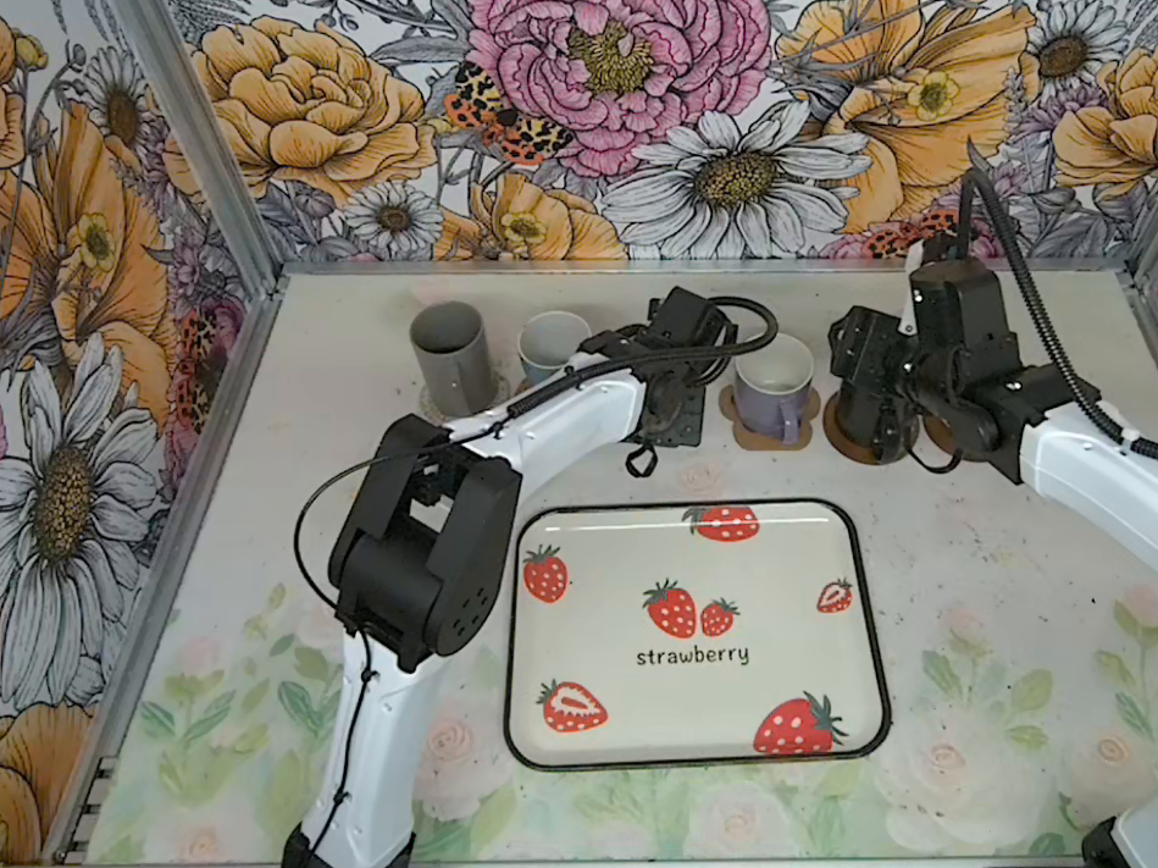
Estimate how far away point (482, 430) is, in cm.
60.3
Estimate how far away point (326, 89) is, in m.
1.08
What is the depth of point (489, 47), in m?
1.04
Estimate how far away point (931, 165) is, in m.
1.17
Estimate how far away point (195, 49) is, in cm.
103.9
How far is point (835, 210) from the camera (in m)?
1.23
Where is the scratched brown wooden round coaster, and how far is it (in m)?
(832, 413), 1.075 m
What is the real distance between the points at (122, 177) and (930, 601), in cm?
94.6
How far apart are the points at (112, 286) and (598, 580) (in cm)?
58.0
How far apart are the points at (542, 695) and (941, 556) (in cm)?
43.3
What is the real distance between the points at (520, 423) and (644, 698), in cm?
38.7
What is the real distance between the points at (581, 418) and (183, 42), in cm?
71.8
